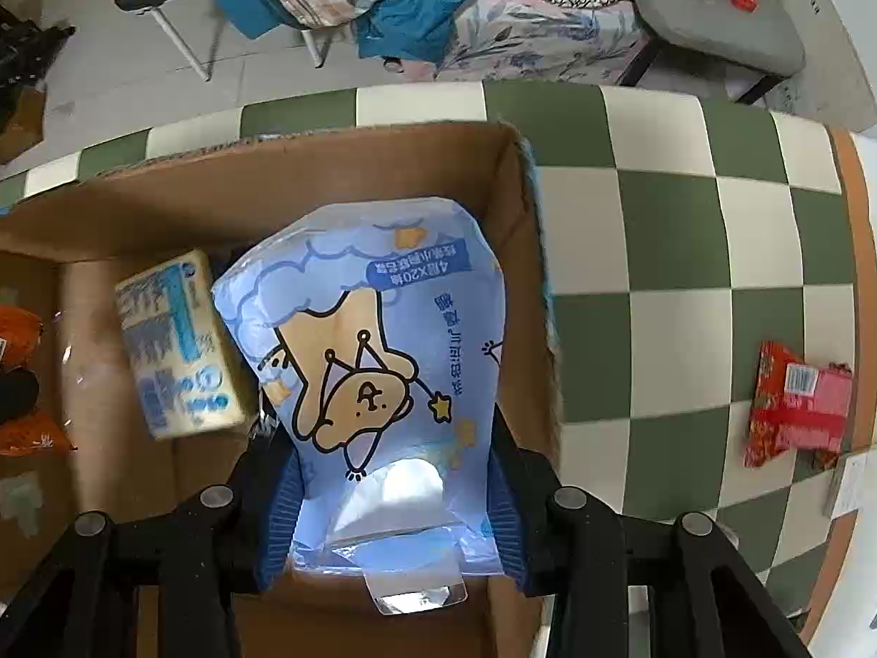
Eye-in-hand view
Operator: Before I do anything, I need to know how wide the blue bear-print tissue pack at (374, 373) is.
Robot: ~5.2cm
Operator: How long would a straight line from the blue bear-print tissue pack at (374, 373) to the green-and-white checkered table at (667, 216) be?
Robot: ~22.7cm
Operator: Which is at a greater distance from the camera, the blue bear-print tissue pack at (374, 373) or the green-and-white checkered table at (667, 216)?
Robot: the green-and-white checkered table
